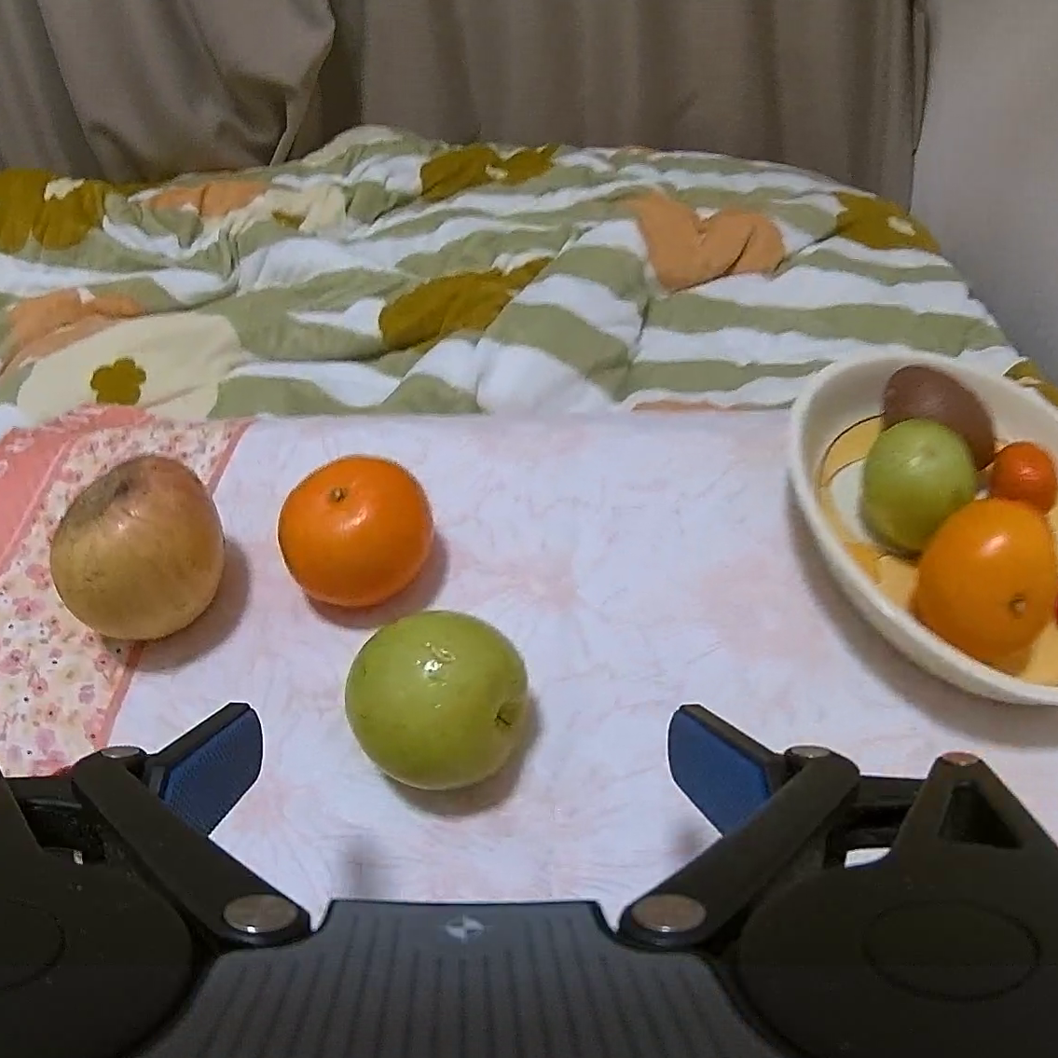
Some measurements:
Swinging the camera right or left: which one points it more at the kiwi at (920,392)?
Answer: right
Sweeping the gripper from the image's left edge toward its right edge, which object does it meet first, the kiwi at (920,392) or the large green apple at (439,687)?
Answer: the large green apple
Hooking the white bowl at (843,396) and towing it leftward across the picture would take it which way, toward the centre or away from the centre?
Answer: toward the centre
